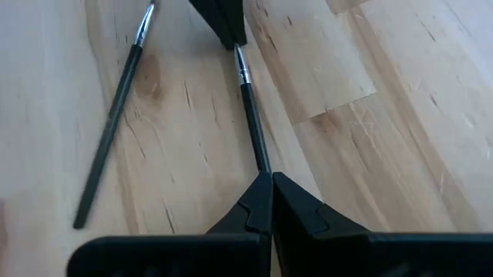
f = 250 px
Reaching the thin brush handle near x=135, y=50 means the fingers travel 3.1 inches to the left, 2.1 inches up and 2.4 inches forward.
